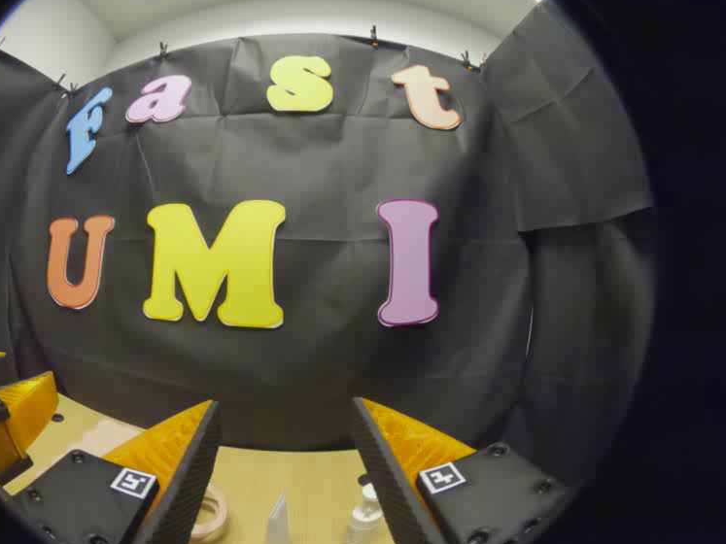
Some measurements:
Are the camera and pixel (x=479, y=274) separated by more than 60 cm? yes
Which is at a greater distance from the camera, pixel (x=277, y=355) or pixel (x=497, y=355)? pixel (x=497, y=355)
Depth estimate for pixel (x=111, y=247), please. 65.5 cm
